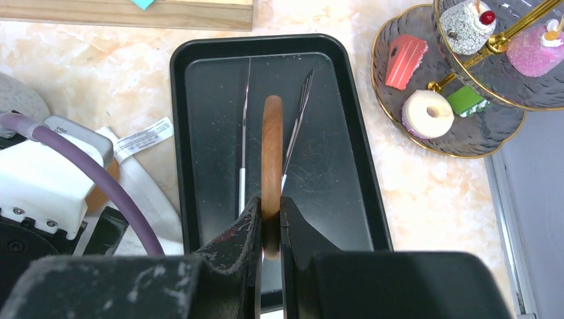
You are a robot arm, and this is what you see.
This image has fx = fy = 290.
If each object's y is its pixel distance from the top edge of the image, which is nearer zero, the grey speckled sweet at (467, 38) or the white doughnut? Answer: the grey speckled sweet
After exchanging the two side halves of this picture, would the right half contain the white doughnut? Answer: no
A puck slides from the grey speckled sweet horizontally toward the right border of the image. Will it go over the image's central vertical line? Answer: no
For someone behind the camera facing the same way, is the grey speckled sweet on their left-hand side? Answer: no
